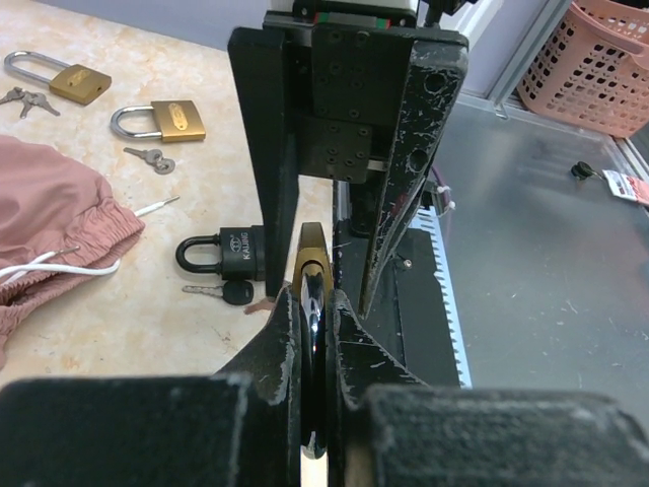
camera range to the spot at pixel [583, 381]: 17.6 in.
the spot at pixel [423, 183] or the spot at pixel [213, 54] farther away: The spot at pixel [213, 54].
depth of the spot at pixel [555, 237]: 23.2 in.
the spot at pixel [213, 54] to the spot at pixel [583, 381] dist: 25.2 in.
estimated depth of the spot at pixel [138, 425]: 1.3 in.
